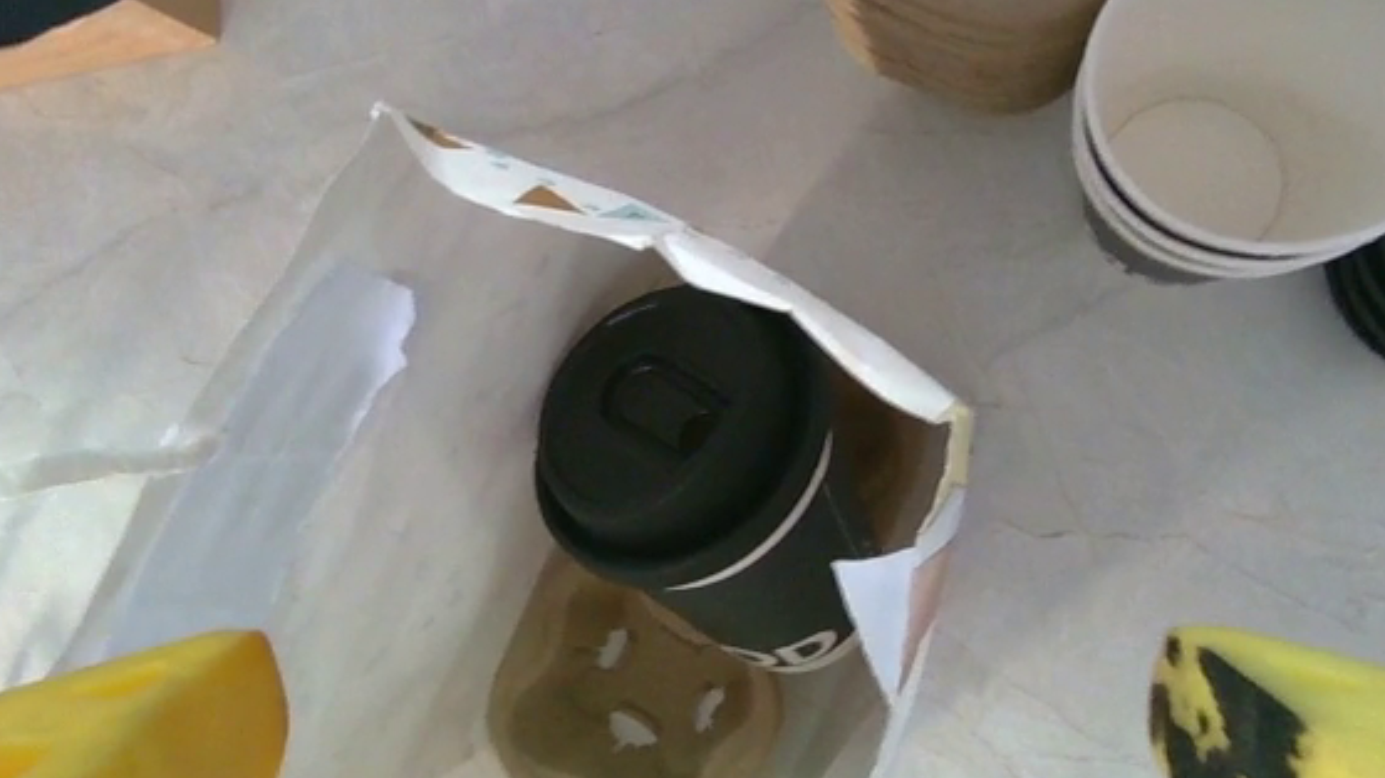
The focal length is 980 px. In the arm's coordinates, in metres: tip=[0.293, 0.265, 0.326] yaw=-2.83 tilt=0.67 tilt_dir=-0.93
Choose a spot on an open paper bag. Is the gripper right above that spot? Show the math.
Open paper bag: pixel (291, 434)
Going straight down, the gripper lands at: (829, 588)
Gap right in the picture ≈ -0.100 m
Gap up in the picture ≈ 0.029 m
Picture right, in the arm's axes = (cos(yaw), sin(yaw)) = (cos(-2.83), sin(-2.83)) = (-0.952, -0.307)
Picture up, in the arm's axes = (-sin(yaw), cos(yaw)) = (0.307, -0.952)
Move = gap right × picture right + gap up × picture up = -0.100 × (-0.952, -0.307) + 0.029 × (0.307, -0.952) = (0.104, 0.003) m
Goal = tip + move = (0.293, 0.265) + (0.104, 0.003) = (0.397, 0.268) m
Length of the move = √(0.104² + 0.003²) = 0.104 m
Lined up (within 0.02 m)? 0.104 ≥ 0.02, so no
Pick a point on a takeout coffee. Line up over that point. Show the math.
Takeout coffee: pixel (675, 434)
Going straight down, the gripper lands at: (829, 588)
Gap right in the picture ≈ -0.049 m
Gap up in the picture ≈ 0.030 m
Picture right, in the arm's axes = (cos(yaw), sin(yaw)) = (cos(-2.83), sin(-2.83)) = (-0.952, -0.307)
Picture up, in the arm's axes = (-sin(yaw), cos(yaw)) = (0.307, -0.952)
Move = gap right × picture right + gap up × picture up = -0.049 × (-0.952, -0.307) + 0.030 × (0.307, -0.952) = (0.056, -0.014) m
Goal = tip + move = (0.293, 0.265) + (0.056, -0.014) = (0.349, 0.251) m
Length of the move = √(0.056² + (-0.014)²) = 0.058 m
Lined up already (within 0.02 m)? 0.058 ≥ 0.02, so no
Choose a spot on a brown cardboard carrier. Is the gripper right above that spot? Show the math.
Brown cardboard carrier: pixel (637, 707)
Going straight down, the gripper lands at: (829, 588)
Gap right in the picture ≈ -0.112 m
Gap up in the picture ≈ -0.072 m
Picture right, in the arm's axes = (cos(yaw), sin(yaw)) = (cos(-2.83), sin(-2.83)) = (-0.952, -0.307)
Picture up, in the arm's axes = (-sin(yaw), cos(yaw)) = (0.307, -0.952)
Move = gap right × picture right + gap up × picture up = -0.112 × (-0.952, -0.307) + (-0.072) × (0.307, -0.952) = (0.085, 0.103) m
Goal = tip + move = (0.293, 0.265) + (0.085, 0.103) = (0.378, 0.368) m
Length of the move = √(0.085² + 0.103²) = 0.134 m
Lined up (within 0.02 m)? 0.134 ≥ 0.02, so no
